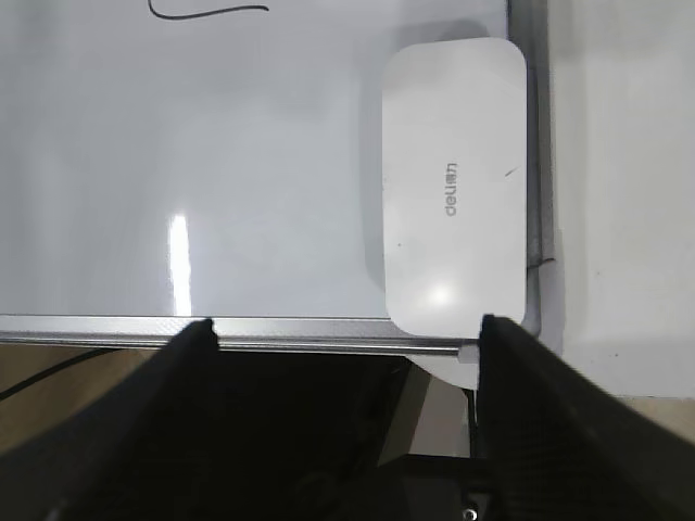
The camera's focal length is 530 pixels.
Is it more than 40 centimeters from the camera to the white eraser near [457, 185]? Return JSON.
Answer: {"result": false}
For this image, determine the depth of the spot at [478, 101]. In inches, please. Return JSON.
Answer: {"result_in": 8.9}
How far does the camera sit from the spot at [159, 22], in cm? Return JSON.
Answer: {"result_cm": 29.6}
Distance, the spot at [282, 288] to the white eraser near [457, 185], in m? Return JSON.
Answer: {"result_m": 0.113}
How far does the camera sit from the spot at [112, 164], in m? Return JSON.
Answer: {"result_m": 0.309}
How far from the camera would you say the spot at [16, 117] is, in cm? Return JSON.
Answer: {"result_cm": 32.5}
